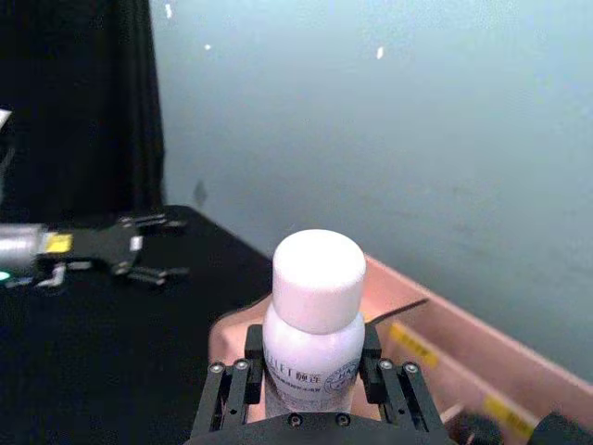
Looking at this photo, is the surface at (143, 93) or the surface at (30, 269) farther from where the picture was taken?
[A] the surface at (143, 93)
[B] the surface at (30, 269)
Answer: A
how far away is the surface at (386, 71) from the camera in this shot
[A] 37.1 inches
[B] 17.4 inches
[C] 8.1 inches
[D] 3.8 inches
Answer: B
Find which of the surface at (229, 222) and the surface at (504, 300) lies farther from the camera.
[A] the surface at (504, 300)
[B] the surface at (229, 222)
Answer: B
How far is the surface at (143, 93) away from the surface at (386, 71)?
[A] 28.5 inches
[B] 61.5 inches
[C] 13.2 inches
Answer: A
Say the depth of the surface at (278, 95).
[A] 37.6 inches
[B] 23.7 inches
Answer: B
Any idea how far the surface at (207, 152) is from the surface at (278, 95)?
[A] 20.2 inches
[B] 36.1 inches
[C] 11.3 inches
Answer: C
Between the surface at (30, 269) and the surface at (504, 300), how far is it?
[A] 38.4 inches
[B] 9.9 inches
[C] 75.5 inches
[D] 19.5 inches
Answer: D
